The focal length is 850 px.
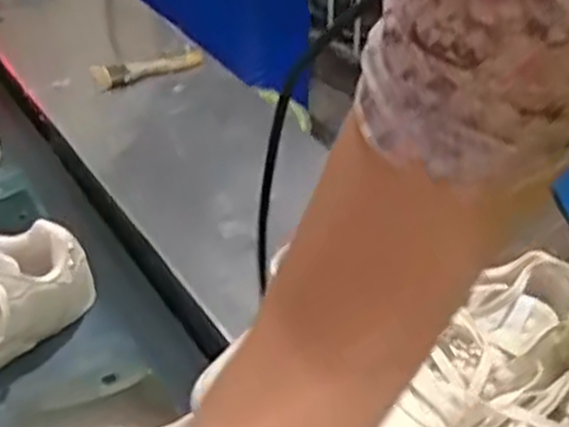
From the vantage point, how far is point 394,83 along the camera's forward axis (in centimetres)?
27.1

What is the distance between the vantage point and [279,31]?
1768mm

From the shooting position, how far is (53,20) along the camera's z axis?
1.232 m

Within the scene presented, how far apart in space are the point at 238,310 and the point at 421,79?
641 mm

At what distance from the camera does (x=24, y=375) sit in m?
0.720

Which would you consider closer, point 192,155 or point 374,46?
point 374,46

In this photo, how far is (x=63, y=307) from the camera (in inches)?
29.53

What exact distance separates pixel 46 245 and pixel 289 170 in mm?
399

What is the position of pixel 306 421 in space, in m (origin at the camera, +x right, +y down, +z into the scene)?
(0.008, 0.078, 0.318)

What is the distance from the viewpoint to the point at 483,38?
24.8 cm

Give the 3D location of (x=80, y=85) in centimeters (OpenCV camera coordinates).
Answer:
(-24.9, -15.6, 102.8)

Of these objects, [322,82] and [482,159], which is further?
[322,82]

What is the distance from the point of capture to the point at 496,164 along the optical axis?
265 millimetres

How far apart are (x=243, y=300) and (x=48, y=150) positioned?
31.0 cm

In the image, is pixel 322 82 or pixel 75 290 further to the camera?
pixel 322 82

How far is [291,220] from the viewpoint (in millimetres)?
899

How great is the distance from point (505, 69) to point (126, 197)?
69.9 cm

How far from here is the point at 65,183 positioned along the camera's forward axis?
3.271 ft

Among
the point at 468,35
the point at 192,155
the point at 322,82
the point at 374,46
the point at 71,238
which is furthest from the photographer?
the point at 322,82

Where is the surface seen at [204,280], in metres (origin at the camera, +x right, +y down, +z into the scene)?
(-0.084, 0.071, 0.885)

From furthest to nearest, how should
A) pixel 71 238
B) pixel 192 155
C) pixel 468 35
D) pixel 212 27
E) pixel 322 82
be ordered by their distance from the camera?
pixel 322 82 → pixel 212 27 → pixel 192 155 → pixel 71 238 → pixel 468 35

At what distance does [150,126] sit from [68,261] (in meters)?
0.292

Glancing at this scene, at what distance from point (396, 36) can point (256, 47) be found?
4.864 feet
